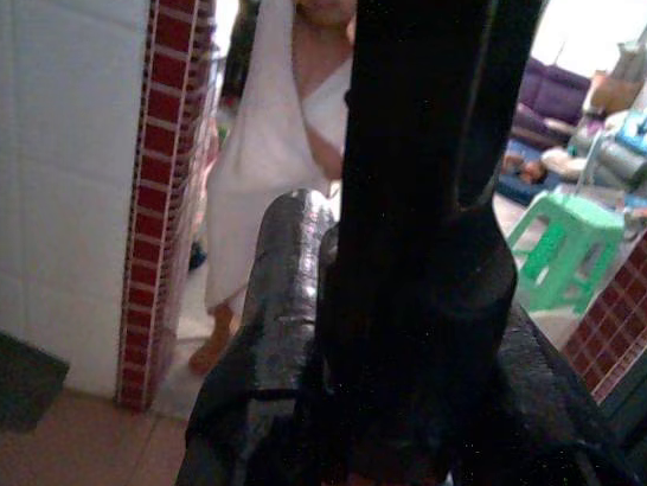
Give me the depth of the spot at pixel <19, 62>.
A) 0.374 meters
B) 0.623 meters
B
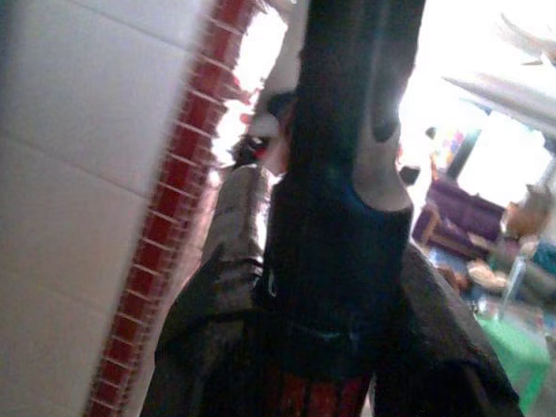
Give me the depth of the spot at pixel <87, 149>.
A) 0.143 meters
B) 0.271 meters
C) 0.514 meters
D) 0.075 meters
C
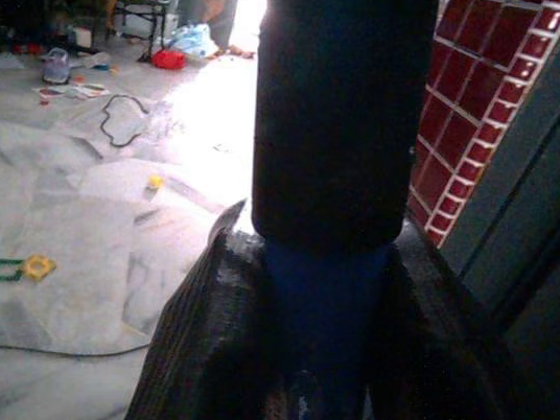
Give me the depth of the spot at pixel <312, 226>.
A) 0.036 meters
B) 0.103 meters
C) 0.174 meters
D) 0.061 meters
D
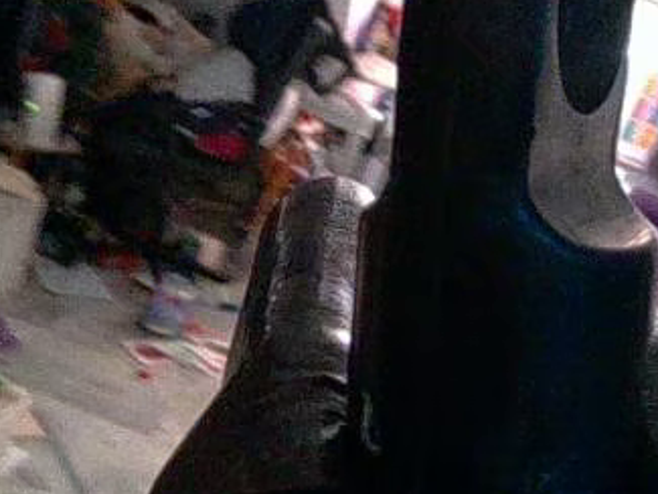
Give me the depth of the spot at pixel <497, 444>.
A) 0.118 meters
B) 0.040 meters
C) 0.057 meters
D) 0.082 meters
C
